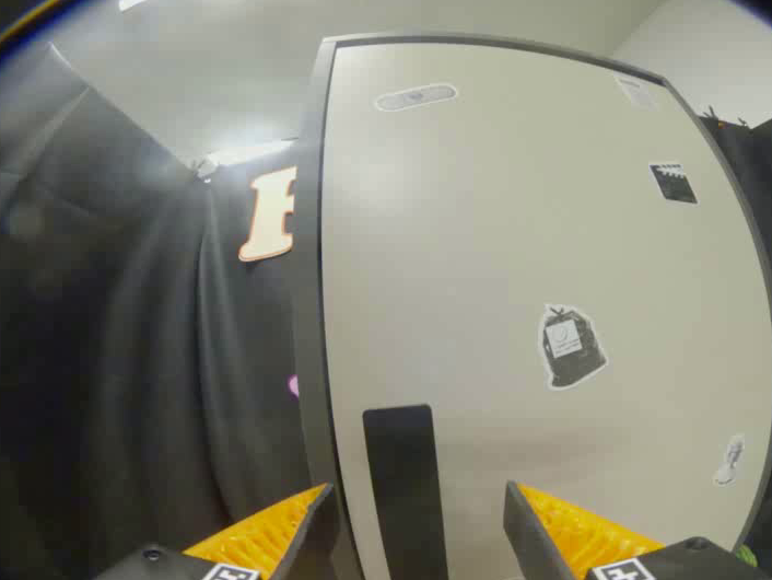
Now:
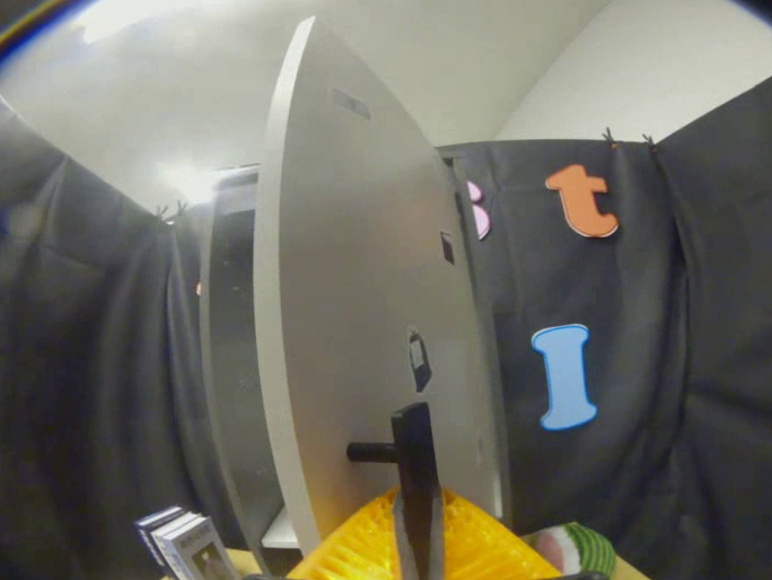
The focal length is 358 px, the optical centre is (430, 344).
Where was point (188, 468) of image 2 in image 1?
[225, 478]
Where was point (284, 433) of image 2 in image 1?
moved
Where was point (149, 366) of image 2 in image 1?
[176, 347]
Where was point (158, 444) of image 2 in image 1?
[185, 448]
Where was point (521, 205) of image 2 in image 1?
hidden
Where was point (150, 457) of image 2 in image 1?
[175, 465]
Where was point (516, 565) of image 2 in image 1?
on the gripper
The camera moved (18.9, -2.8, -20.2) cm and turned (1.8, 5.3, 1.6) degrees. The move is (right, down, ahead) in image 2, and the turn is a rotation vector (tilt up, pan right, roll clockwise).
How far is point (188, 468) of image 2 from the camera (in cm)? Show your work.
Match in image 1: (225, 478)
Lens distortion: too large to triangulate
Depth by eye ≈ 84.9 cm
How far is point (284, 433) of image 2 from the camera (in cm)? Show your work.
Match in image 1: it moved, so can't triangulate
Depth by eye ≈ 12.7 cm
